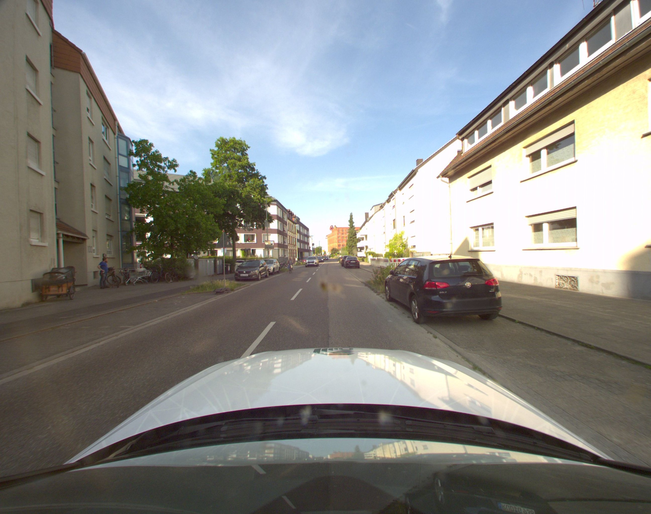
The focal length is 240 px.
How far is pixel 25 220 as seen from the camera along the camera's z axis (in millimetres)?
8526

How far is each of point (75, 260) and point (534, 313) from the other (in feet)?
66.4

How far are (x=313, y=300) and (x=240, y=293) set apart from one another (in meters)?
4.25

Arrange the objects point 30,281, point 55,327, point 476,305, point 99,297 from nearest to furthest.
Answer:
point 476,305, point 55,327, point 30,281, point 99,297

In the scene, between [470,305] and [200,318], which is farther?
[200,318]

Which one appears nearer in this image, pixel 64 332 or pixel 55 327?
pixel 64 332

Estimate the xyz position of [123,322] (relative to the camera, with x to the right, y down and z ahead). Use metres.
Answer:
(-5.21, 1.68, 6.14)

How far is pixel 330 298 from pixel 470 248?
30.7ft

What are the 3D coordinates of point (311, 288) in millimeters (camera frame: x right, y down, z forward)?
(-892, 1552, 11605)

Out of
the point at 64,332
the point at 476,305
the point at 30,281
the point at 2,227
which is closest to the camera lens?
the point at 476,305

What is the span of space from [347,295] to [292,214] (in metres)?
60.5

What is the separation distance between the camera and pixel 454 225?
15.1 metres

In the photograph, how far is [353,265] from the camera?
29548 millimetres

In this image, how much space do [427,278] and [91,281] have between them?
1861cm

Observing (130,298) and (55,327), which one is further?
(130,298)

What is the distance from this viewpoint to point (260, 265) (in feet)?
57.2

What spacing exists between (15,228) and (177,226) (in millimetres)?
13140

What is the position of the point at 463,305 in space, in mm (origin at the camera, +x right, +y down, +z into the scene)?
(2601, 968, 4752)

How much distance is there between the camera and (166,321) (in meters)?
6.24

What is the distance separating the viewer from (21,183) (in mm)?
8355

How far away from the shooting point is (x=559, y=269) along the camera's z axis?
8392 millimetres

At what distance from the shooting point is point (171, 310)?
7.65m

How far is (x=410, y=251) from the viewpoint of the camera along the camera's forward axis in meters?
25.0
